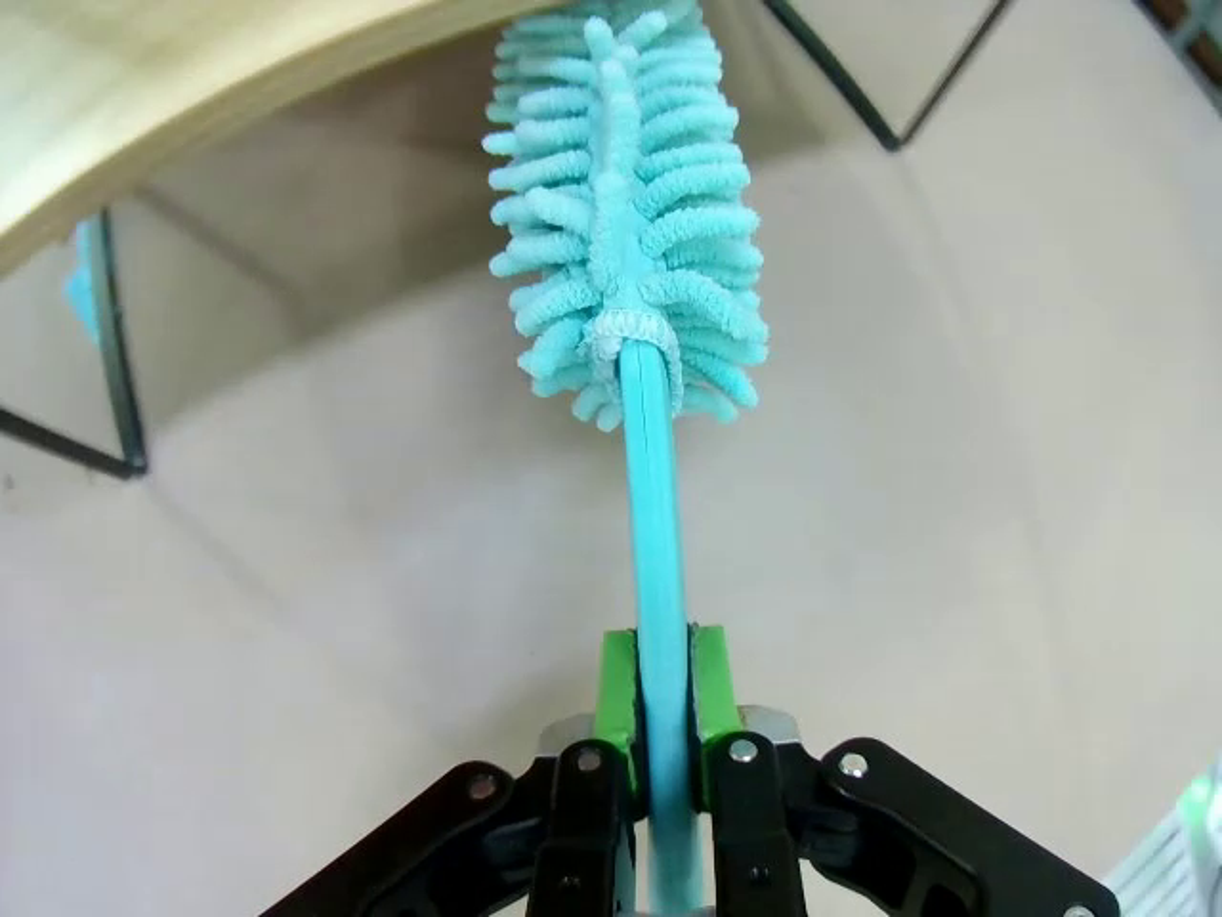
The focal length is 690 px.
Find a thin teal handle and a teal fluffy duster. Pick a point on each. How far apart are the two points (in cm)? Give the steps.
Thin teal handle: at (642, 367), depth ~ 14.0 cm
Teal fluffy duster: at (625, 176), depth ~ 14.1 cm
Gap across the image ~ 4.3 cm
Depth gap = 14.1 - 14.0 = 0.1 cm
Straight-line distance = sqrt(gap across the image**2 + depth gap**2) = sqrt(4.3**2 + 0.1**2) = 4.3 cm
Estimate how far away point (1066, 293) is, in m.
0.31
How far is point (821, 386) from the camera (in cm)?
28.8
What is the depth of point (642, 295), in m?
0.14
